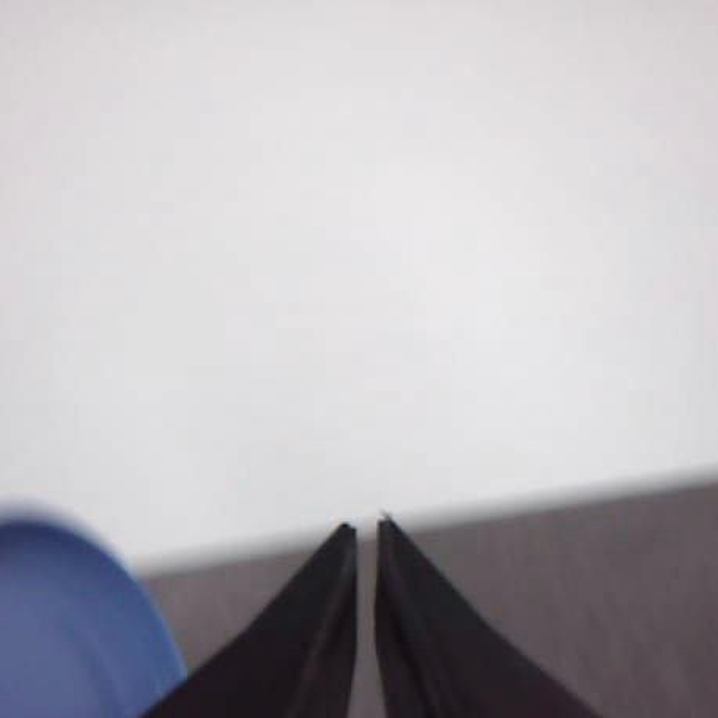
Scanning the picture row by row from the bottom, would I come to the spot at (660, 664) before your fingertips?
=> Yes.
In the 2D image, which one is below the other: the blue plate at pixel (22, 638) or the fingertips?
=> The blue plate at pixel (22, 638) appears below the fingertips in the 2D image.
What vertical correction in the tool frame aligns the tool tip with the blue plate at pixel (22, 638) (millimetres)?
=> It's 171 millimetres down in the gripper's frame.
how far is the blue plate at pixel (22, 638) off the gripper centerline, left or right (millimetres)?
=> It's 165 millimetres to the left.
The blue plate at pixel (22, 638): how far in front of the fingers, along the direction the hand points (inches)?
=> That'd be 6.8 inches.
